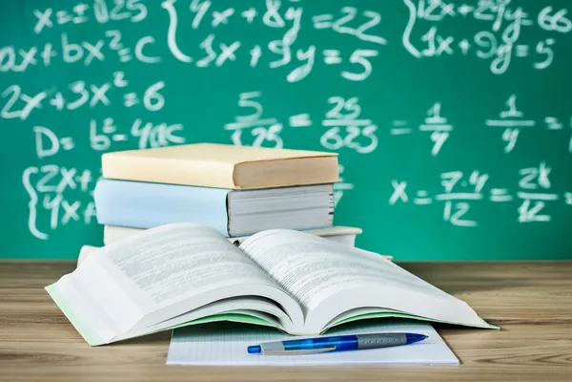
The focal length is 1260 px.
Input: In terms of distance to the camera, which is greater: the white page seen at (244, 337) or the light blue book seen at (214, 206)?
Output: Between the white page seen at (244, 337) and the light blue book seen at (214, 206), the more distant from the lens is the light blue book.
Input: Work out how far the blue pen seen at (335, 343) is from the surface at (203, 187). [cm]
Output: The straight-line distance between the blue pen seen at (335, 343) and the surface at (203, 187) is 29.7 cm.
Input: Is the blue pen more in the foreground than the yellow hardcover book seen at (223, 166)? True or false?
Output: True.
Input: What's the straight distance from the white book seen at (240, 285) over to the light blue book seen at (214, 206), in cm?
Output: The distance separating the white book seen at (240, 285) and the light blue book seen at (214, 206) is roughly 25.2 cm.
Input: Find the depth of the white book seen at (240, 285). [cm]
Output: The white book seen at (240, 285) sits 86.7 cm from the camera.
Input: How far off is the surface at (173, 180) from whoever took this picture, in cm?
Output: The surface at (173, 180) lies at roughly 115.0 cm from the camera.
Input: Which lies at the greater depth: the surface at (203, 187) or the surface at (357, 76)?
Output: In terms of distance to the camera, between the surface at (203, 187) and the surface at (357, 76) the larger belongs to the surface at (357, 76).
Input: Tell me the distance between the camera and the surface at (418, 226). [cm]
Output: The surface at (418, 226) lies at roughly 135.9 cm from the camera.
